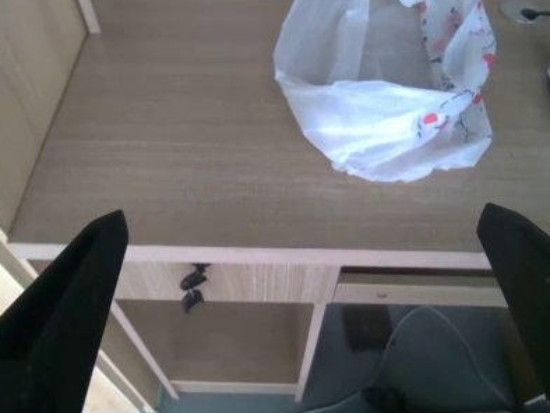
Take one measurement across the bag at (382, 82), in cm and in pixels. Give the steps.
Physical size ≈ 20.8 cm
Edges: (278, 82), (483, 82)
Size in pixels = 483 − 278 = 205 px
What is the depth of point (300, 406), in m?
1.042
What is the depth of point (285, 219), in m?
0.442
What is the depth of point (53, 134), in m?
0.499
